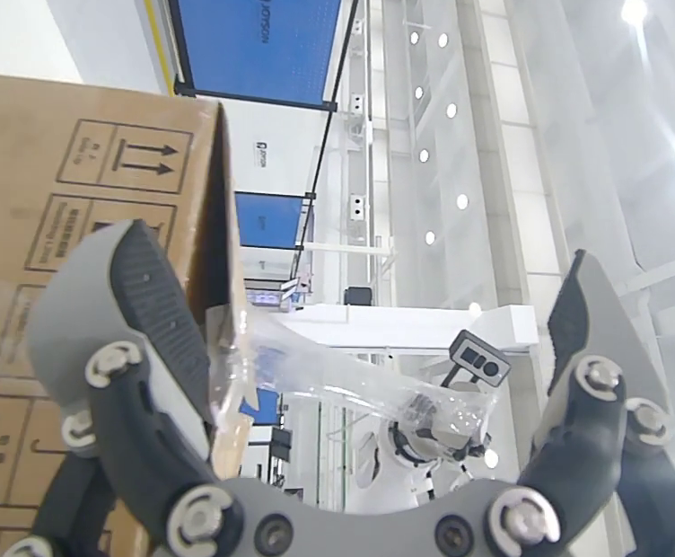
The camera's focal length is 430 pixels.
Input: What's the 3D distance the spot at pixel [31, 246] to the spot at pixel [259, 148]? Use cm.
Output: I get 363.3 cm.
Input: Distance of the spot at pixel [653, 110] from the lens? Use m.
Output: Maybe 3.901 m.
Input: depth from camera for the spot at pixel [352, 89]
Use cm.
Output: 700.1 cm from the camera.
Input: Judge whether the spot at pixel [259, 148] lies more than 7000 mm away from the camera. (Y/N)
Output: N
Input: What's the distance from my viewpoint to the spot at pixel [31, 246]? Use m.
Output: It's 0.165 m away.
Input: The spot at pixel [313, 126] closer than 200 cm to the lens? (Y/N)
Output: N
